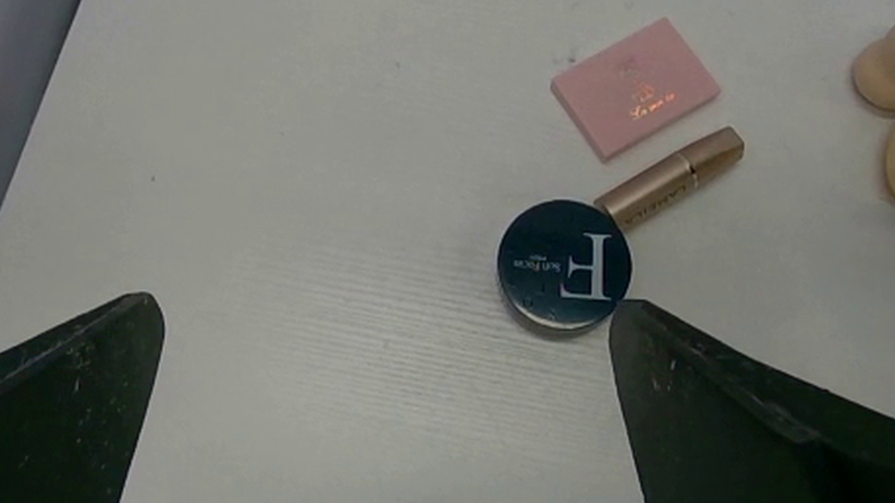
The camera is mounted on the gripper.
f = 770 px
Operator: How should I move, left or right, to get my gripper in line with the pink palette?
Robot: right
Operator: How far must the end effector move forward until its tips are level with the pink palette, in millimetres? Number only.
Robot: 232
